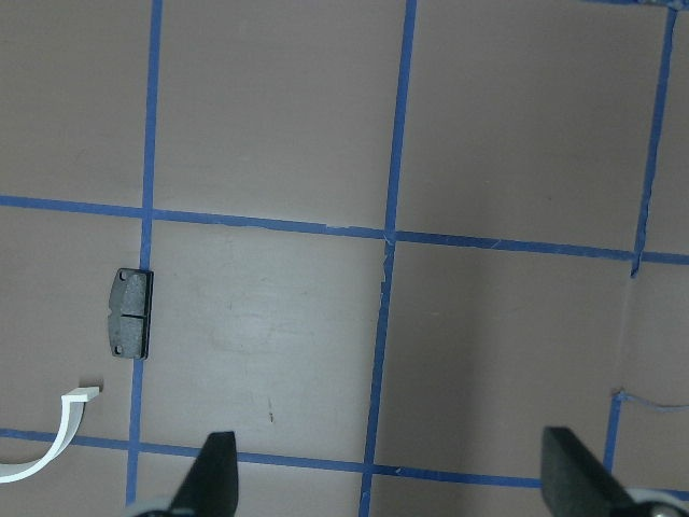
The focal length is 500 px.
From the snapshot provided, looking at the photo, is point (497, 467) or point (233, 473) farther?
point (497, 467)

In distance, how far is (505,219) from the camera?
1.588 feet

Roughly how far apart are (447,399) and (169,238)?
12.52 inches

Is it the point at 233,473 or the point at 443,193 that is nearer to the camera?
the point at 233,473

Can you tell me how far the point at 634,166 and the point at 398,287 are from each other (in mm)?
254

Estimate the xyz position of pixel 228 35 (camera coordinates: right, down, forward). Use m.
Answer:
(-0.112, -0.214, 0.473)

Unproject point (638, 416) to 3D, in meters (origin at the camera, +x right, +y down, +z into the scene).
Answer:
(0.292, 0.156, 0.499)

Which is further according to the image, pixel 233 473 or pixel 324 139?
pixel 324 139

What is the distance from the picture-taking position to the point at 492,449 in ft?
1.652

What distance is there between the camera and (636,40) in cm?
46.8

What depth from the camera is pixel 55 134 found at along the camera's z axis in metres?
0.484

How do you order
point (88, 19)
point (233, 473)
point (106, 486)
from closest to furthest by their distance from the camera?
point (233, 473) < point (88, 19) < point (106, 486)

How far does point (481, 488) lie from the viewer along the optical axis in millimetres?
507

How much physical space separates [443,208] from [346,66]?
0.164 m

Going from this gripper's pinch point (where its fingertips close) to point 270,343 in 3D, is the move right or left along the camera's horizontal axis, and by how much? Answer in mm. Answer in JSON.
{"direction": "left", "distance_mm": 89}

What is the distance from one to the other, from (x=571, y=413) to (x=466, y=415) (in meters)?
0.104

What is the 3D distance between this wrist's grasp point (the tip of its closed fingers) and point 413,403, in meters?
0.355

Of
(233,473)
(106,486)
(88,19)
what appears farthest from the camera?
(106,486)

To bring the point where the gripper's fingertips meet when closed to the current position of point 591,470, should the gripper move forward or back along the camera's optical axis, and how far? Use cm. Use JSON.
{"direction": "back", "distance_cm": 4.2}

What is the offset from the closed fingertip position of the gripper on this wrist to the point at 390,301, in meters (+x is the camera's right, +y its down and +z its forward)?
(0.030, -0.018, 0.332)

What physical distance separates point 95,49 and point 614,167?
1.673 feet

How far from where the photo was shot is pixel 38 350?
0.502m

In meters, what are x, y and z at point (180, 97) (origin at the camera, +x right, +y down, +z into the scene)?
(-0.160, -0.156, 0.479)

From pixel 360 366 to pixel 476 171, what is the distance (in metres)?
0.222

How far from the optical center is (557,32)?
0.469m

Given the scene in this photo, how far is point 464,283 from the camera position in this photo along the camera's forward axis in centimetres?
49.0

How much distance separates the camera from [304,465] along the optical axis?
50.7 centimetres
